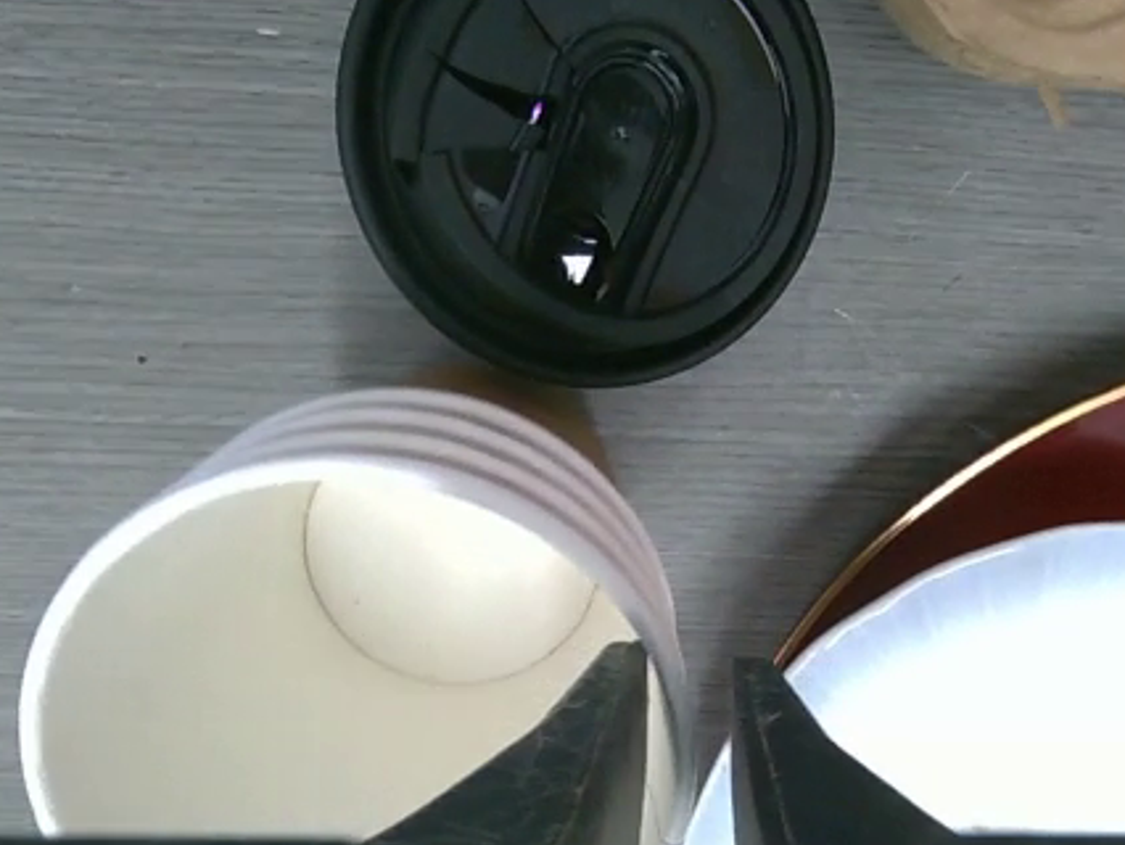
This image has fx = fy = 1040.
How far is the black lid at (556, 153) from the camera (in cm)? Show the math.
Physical span ≈ 8.4 cm
Edge pixels: (339, 153), (833, 153)
Span in the image = 833 − 339 = 494 px
Depth = focal length × physical span ÷ span in the image = 1040 × 8.4 ÷ 494 = 17.7 cm
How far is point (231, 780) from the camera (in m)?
0.169
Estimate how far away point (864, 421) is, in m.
0.261
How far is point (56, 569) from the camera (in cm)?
26.3
